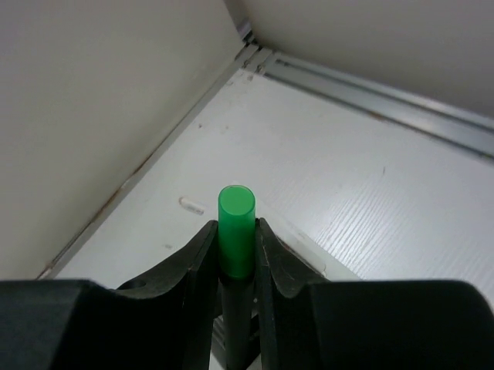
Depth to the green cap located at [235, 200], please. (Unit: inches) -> 4.9 in
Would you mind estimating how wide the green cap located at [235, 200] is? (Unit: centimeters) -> 1.5 cm
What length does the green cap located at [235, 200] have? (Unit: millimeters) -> 40 mm
